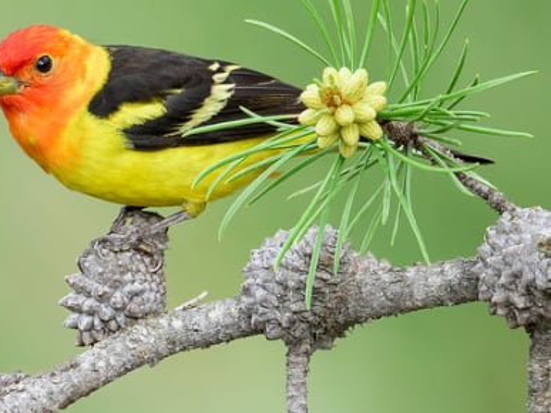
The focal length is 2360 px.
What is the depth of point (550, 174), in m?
1.009
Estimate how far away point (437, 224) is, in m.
1.020
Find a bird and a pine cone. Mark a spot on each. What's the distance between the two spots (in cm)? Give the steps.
Bird: pixel (135, 116), depth: about 88.9 cm
Pine cone: pixel (118, 278), depth: about 75.7 cm
Difference in the image plane: about 7.2 cm
Depth difference = 88.9 - 75.7 = 13.2 cm
Distance = sqrt(difference in the image plane^2 + depth difference^2) = sqrt(7.2^2 + 13.2^2) = 15.0 cm
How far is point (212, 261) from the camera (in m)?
1.092
